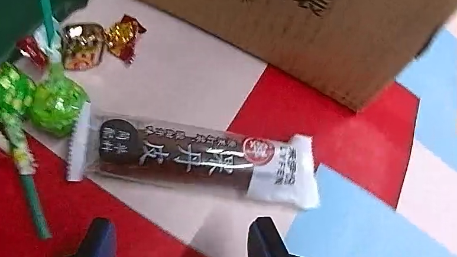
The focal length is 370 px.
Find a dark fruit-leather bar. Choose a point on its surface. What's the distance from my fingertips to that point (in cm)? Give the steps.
Where the fingertips would meet: pixel (185, 229), depth ≈ 12.9 cm
Dark fruit-leather bar: pixel (188, 162), depth ≈ 14.2 cm
Ahead = object depth − fingertip depth = 14.2 − 12.9 = 1.3 cm
Right of the fingertips ≈ 0.1 cm
Down from the fingertips ≈ -2.3 cm
Total distance = √(ahead² + right² + down²) = √(1.3² + 0.1² + (-2.3)²) = 2.6 cm
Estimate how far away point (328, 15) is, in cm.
13.9
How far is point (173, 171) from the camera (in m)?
0.14
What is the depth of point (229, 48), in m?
0.19
